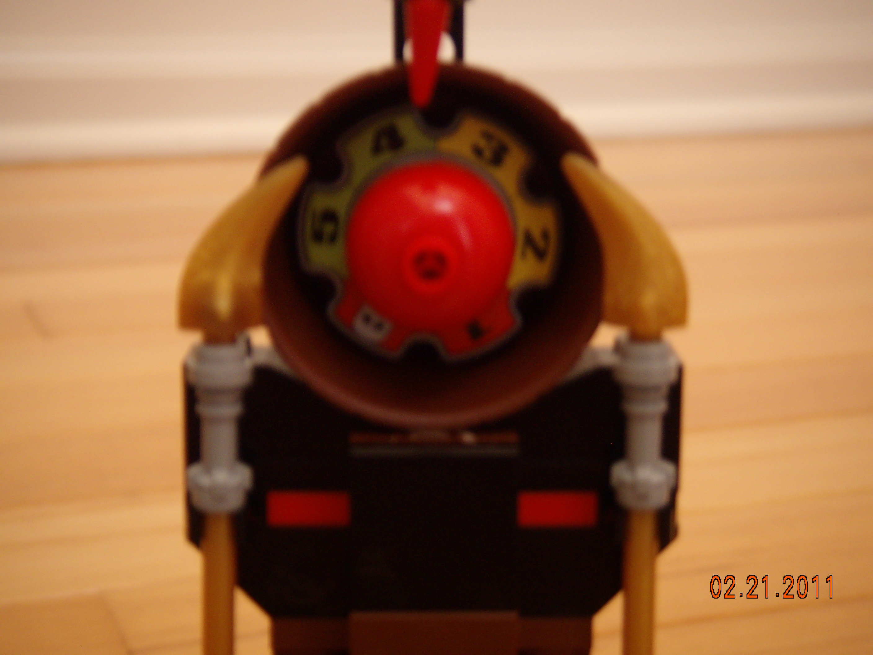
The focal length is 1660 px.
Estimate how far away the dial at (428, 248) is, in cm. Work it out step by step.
Endpoints: (296, 232), (561, 232)
Actual size ≈ 2.6 cm
Size in pixels = 561 − 296 = 265 px
Distance = focal length × actual size / size in pixels = 1660 × 2.6 / 265 = 16.3 cm
